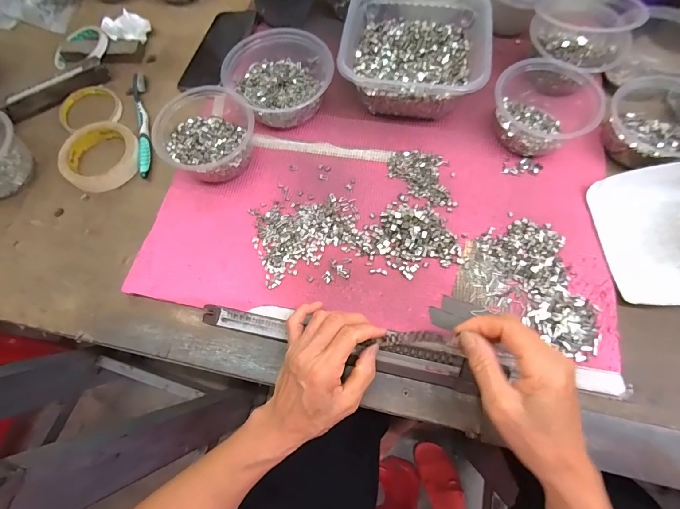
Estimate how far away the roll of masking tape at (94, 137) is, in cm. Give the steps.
Edge pixels: (57, 157), (137, 157)
True size across the view ≈ 10.5 cm
Size in the image = 137 − 57 = 80 px
Focal length ≈ 360 px
Distance = focal length × true size / size in the image = 360 × 10.5 / 80 = 47.2 cm
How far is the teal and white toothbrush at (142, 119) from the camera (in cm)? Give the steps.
Edge pixels: (137, 73), (146, 178)
True size across the view ≈ 14.5 cm
Size in the image = √((146 − 137)² + (178 − 73)²) = 105 px
Distance = focal length × true size / size in the image = 360 × 14.5 / 105 = 49.7 cm
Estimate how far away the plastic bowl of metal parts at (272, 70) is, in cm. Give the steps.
Edge pixels: (220, 75), (333, 75)
True size across the view ≈ 14.6 cm
Size in the image = 333 − 220 = 113 px
Distance = focal length × true size / size in the image = 360 × 14.6 / 113 = 46.5 cm
